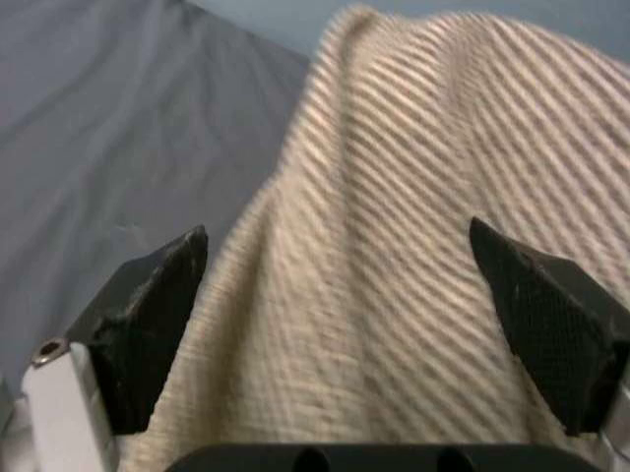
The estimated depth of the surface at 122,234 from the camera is 0.27 m.
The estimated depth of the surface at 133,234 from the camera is 0.27 m.
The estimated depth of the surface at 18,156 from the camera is 0.32 m.
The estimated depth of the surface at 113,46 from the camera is 0.43 m.
